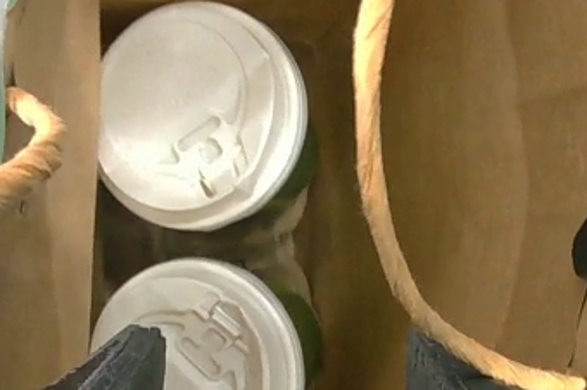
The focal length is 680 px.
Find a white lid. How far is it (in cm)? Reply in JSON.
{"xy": [204, 95], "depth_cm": 25.2}
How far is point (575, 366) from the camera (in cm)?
15.1
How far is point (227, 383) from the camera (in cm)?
24.3
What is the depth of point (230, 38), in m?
0.253
